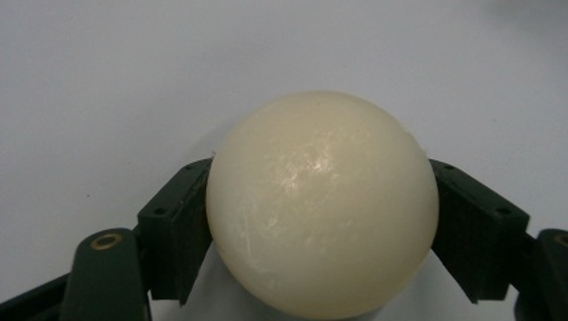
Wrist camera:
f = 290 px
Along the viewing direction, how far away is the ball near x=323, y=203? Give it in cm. 6.6 cm
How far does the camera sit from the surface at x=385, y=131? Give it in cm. 7.6 cm
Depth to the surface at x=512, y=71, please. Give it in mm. 138 mm
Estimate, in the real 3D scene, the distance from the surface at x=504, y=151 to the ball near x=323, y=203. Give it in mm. 101 mm
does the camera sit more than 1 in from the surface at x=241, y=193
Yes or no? yes
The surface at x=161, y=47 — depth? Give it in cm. 13.8 cm
